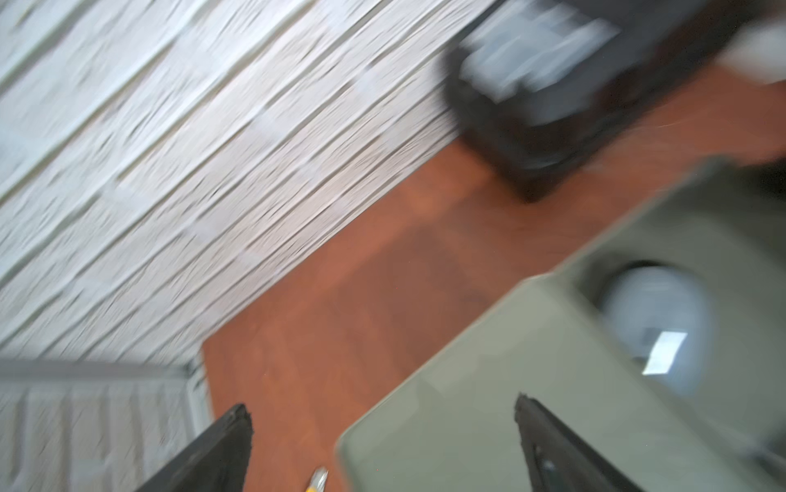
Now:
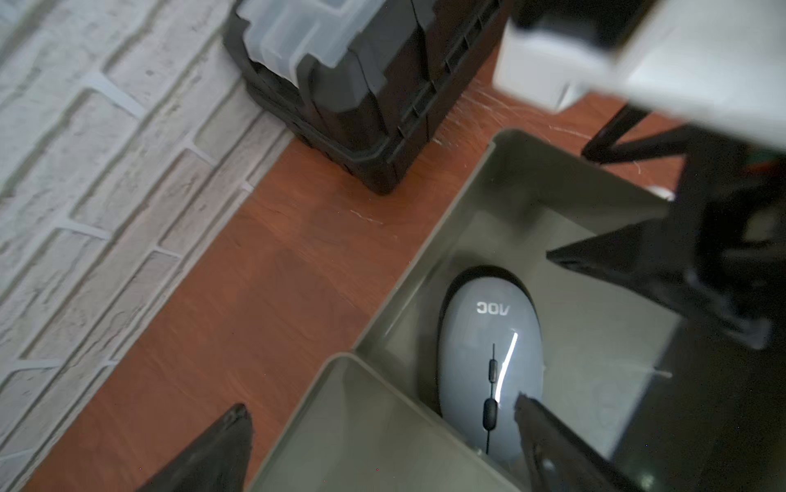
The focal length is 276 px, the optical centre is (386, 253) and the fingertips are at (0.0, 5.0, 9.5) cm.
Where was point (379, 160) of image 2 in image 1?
[544, 172]
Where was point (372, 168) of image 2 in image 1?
[533, 177]
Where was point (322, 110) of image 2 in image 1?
[517, 121]
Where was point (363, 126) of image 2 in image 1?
[544, 140]
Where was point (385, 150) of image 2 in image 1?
[553, 164]
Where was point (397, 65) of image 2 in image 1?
[601, 93]
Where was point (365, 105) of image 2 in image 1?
[557, 123]
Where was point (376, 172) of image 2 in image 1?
[535, 181]
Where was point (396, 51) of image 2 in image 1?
[605, 82]
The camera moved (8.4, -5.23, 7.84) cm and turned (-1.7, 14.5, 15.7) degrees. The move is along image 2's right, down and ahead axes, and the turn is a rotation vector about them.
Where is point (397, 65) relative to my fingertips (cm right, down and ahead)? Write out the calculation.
Same point in image 1: (601, 93)
Lens distortion: small
Corrected for the turn = (601, 93) rotated by (1.7, -14.5, -15.7) degrees = (465, 65)
Parallax in x = 465 - 397 = 68 px
Pixels from centre = 465 - 386 = 79 px
Depth = (focal length * move right - pixels from centre * move ahead) / parallax = (276 * 8.4 - 79 * 7.84) / 68 = (2318.4 - 619.36) / 68 = 1699.04 / 68 = 25.0 cm
Right of the camera ≈ 1.0 cm
Down from the camera ≈ -16.0 cm
Offset = (right, down, depth) - fingertips = (1.0, -16.0, 25.0) - (0.0, 5.0, 9.5) = (1.0, -21.0, 15.5) cm
Between the fingers? no
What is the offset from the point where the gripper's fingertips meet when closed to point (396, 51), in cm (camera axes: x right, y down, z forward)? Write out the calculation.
Same point in image 1: (605, 82)
Lens distortion: small
Corrected for the turn = (605, 82) rotated by (1.7, -14.5, -15.7) degrees = (466, 55)
Parallax in x = 466 - 396 = 70 px
Pixels from centre = 466 - 386 = 80 px
Depth = (focal length * move right - pixels from centre * move ahead) / parallax = (276 * 8.4 - 80 * 7.84) / 70 = (2318.4 - 627.2) / 70 = 1691.2 / 70 = 24.2 cm
Right of the camera ≈ 0.9 cm
Down from the camera ≈ -16.6 cm
Offset = (right, down, depth) - fingertips = (0.9, -16.6, 24.2) - (0.0, 5.0, 9.5) = (0.9, -21.6, 14.7) cm
Between the fingers? no
